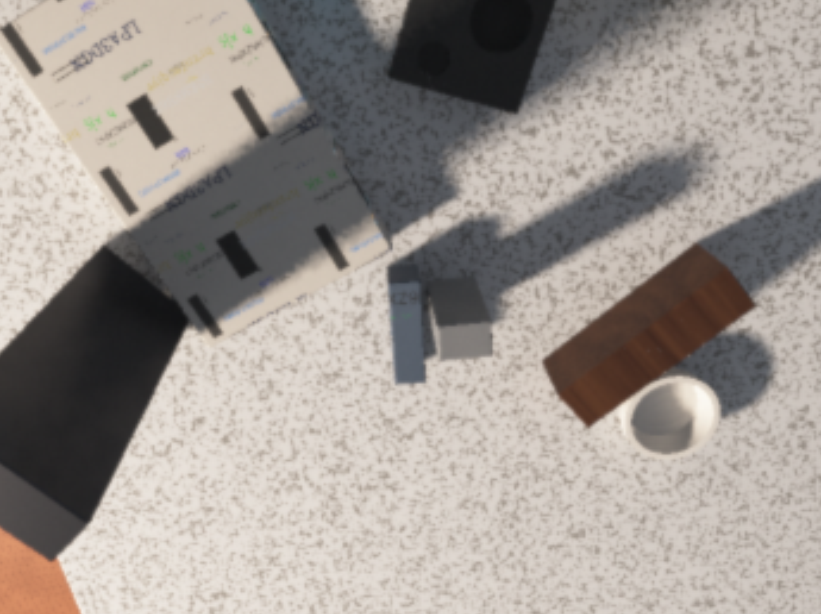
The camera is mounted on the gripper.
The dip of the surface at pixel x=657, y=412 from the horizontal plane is 0 deg.
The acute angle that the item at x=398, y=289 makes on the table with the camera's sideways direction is 87 deg.
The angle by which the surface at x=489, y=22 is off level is 0 deg.
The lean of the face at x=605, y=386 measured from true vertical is 90 deg.
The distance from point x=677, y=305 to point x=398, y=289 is 5 inches.
